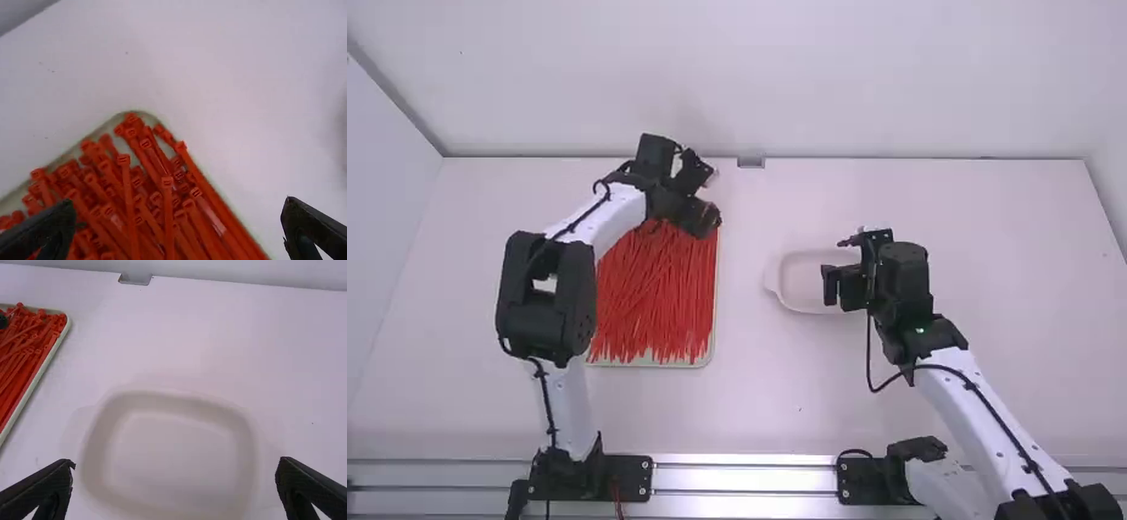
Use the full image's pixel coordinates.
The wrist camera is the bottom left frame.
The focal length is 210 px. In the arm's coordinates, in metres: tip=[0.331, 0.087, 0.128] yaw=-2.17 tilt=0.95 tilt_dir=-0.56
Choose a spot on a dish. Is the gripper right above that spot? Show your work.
Dish: at (174, 449)
Where the gripper would land: (185, 492)
Gap right in the image ≈ -0.012 m
Gap up in the image ≈ 0.048 m
Image right, in the arm's axes = (cos(yaw), sin(yaw)) = (cos(-2.17), sin(-2.17)) = (-0.564, -0.826)
Image up, in the arm's axes = (-sin(yaw), cos(yaw)) = (0.826, -0.564)
Move = gap right × image right + gap up × image up = -0.012 × (-0.564, -0.826) + 0.048 × (0.826, -0.564) = (0.046, -0.017) m
New position = tip + move = (0.331, 0.087) + (0.046, -0.017) = (0.377, 0.070) m
Distance to move = √(0.046² + (-0.017)²) = 0.049 m
Lined up (within 0.02 m)? 0.049 ≥ 0.02, so no
